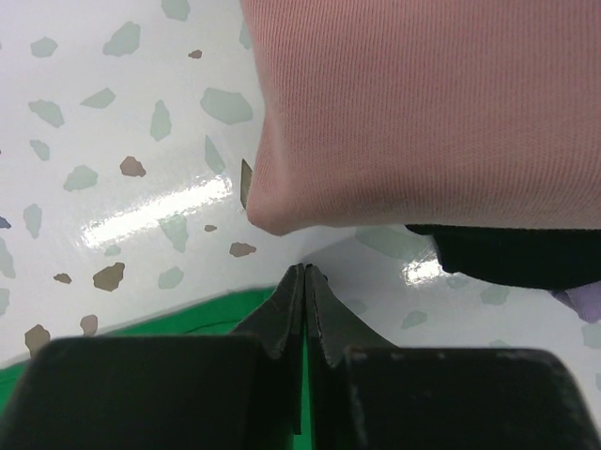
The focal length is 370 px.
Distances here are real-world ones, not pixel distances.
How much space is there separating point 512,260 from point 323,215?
3.13 inches

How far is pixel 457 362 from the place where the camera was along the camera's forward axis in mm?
33

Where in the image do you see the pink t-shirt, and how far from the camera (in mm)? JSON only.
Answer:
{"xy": [423, 113], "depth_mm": 67}

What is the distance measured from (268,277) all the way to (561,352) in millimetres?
123

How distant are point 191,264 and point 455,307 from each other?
112 mm

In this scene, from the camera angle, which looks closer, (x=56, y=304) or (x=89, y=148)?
(x=89, y=148)

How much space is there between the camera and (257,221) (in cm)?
8.8

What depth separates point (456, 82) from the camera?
0.066 meters

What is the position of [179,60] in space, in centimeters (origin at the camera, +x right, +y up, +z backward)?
(-4.9, 6.5, -13.9)

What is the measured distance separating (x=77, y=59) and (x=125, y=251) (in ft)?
0.260

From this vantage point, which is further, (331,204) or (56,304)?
(56,304)

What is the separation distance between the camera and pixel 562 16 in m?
0.061

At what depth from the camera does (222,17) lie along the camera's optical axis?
0.133m

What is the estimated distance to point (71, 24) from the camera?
14.0cm

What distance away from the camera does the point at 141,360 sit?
0.033 m

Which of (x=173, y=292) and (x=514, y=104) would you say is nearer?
(x=514, y=104)

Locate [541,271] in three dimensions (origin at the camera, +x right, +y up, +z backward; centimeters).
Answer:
(7.6, -1.3, -11.9)

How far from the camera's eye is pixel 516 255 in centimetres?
12.2
